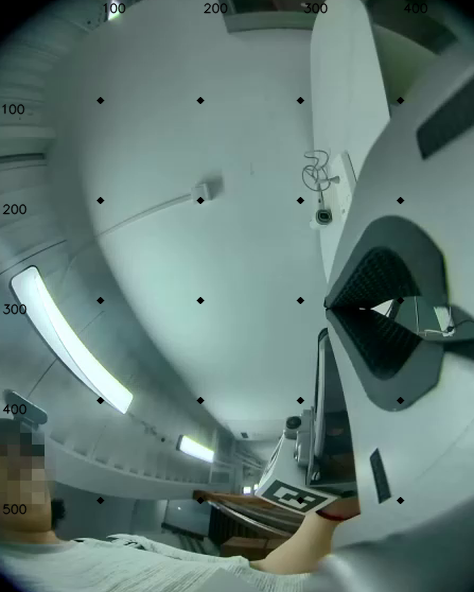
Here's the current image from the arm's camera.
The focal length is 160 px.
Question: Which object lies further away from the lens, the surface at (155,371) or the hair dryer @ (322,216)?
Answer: The surface at (155,371)

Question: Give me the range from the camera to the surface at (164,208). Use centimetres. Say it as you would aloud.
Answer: Eighty centimetres

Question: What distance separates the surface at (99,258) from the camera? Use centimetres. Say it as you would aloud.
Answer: Ninety-nine centimetres

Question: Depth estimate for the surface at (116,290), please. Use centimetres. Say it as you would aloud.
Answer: One hundred twelve centimetres

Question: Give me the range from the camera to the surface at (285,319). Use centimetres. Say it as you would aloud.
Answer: One hundred ten centimetres

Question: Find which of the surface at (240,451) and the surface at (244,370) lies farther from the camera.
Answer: The surface at (240,451)

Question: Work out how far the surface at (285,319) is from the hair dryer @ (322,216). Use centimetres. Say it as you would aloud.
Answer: Seventy-one centimetres

